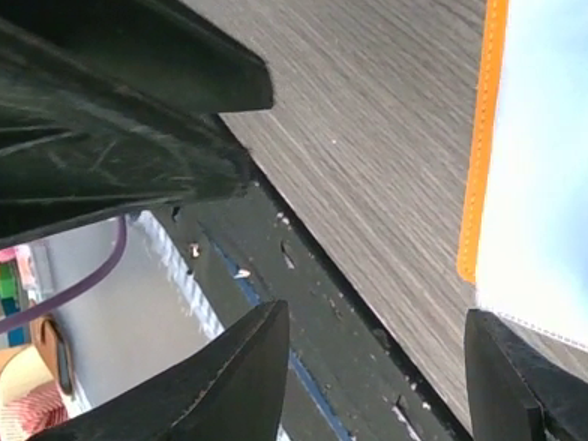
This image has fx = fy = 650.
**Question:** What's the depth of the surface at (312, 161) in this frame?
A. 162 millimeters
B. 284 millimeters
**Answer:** B

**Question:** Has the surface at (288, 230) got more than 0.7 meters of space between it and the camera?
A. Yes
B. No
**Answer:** B

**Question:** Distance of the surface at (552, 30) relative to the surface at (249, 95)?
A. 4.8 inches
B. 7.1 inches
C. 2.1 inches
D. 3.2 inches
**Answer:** D

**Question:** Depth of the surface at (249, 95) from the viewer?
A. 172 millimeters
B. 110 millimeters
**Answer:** A

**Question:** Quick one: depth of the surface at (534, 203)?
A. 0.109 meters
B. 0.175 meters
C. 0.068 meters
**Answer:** B

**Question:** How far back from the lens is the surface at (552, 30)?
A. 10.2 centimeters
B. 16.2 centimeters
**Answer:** B

